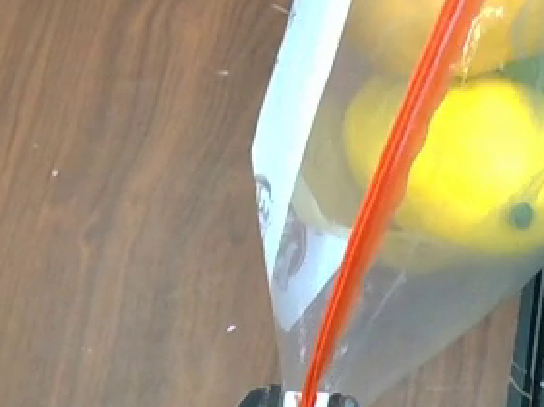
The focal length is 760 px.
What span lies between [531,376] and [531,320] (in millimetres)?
34

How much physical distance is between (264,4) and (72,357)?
0.254m

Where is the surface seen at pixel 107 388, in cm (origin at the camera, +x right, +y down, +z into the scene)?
(-8.9, 10.0, 41.0)

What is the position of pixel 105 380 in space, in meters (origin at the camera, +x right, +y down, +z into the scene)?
(-0.090, 0.096, 0.412)

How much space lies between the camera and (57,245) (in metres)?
0.442

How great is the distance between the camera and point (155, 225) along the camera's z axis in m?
0.448

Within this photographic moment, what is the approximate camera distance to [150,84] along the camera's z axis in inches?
19.08

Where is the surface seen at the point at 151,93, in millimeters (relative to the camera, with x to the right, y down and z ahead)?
(-72, -66, 482)

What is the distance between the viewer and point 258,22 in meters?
0.504

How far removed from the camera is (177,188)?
1.500 ft

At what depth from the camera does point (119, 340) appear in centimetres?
42.1

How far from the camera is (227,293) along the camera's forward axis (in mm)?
432

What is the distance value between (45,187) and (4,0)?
5.19 inches

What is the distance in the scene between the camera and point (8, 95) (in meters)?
0.479

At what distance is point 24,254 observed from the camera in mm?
439

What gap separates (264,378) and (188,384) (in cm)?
4.1
